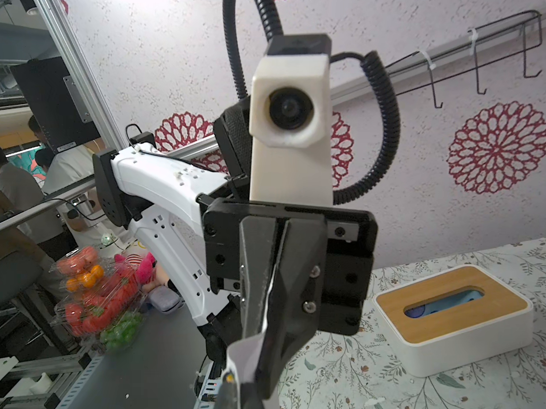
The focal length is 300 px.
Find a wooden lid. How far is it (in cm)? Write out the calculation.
Position in the image: (499, 302)
Opposite edges: (390, 321), (502, 285)
Span in pixels = √((502 - 390)² + (321 - 285)²) = 118 px
Actual span ≈ 17.2 cm
Distance = focal length · actual span / span in pixels = 300 · 17.2 / 118 = 43.7 cm
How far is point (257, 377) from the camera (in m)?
0.10
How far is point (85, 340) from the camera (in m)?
0.76
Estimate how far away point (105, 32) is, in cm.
65.0
